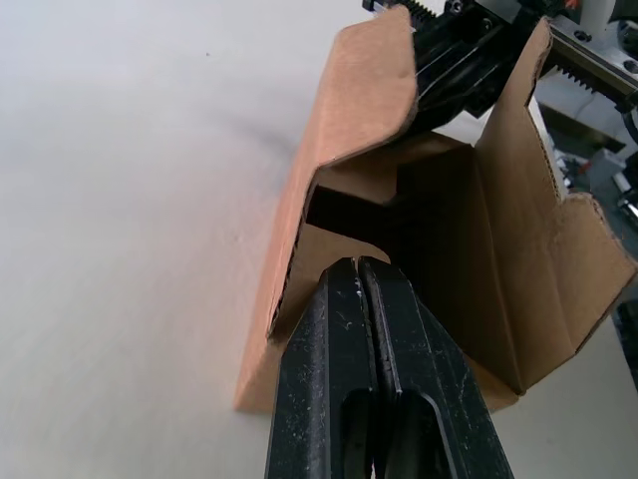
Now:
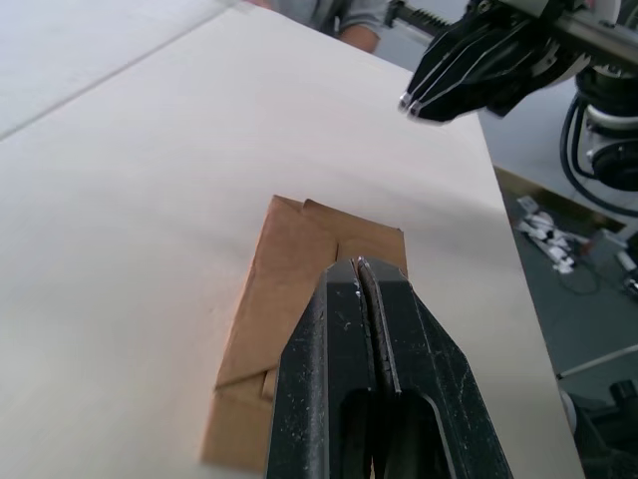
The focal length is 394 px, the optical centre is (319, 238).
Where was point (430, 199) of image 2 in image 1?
hidden
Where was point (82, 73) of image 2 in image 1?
out of view
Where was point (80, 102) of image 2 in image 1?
out of view
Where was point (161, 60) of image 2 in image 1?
out of view
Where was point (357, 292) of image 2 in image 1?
on the gripper
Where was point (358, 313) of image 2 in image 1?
on the gripper
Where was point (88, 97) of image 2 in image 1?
out of view
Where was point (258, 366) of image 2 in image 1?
hidden
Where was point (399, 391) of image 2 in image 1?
on the gripper
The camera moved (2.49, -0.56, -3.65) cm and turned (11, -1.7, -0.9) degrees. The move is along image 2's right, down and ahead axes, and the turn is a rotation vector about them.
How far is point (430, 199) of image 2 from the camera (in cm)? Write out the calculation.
In image 1: hidden, so can't triangulate
Depth ≈ 35.1 cm
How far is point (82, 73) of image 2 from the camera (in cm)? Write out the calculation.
In image 1: out of view, so can't triangulate
Depth ≈ 31.5 cm
